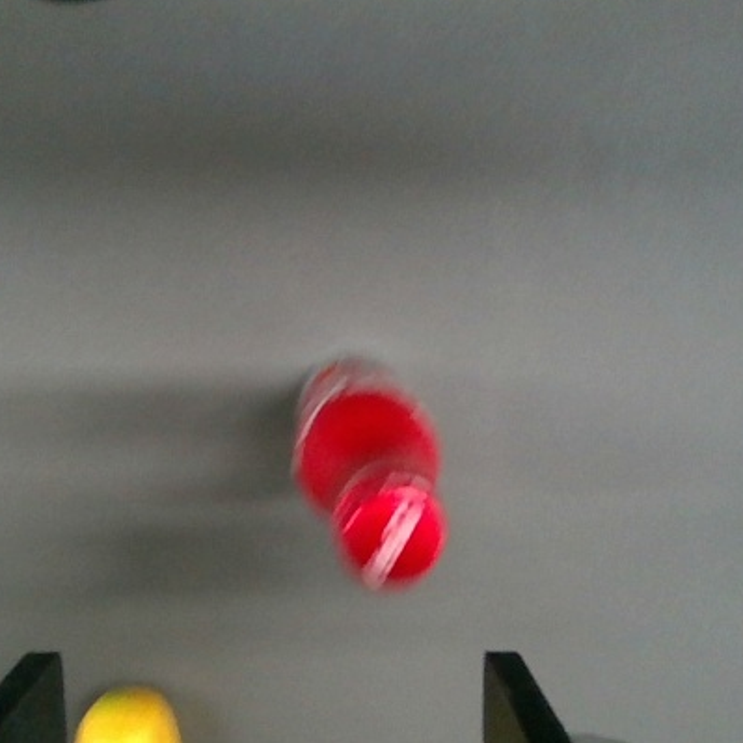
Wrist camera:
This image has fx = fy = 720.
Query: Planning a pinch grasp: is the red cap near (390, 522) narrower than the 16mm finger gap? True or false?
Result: False.
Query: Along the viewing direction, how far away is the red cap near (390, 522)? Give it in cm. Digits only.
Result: 17.8
